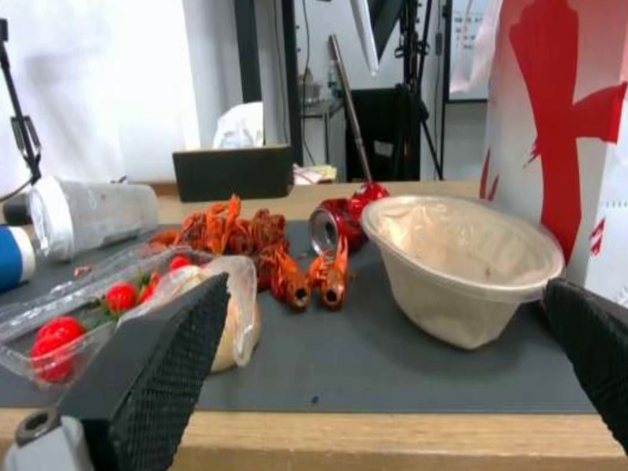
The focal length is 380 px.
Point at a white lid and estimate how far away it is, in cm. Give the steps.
Position in the image: (50, 211)
Opposite edges: (33, 223), (69, 214)
Span in pixels = sqrt((69 - 33)^2 + (223 - 214)^2) = 37 px
Physical span: about 4.8 cm
Distance from the camera = focal length * physical span / span in pixels = 380 * 4.8 / 37 = 49.3 cm
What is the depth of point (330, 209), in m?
0.500
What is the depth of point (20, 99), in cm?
86.3
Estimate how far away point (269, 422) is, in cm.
27.5
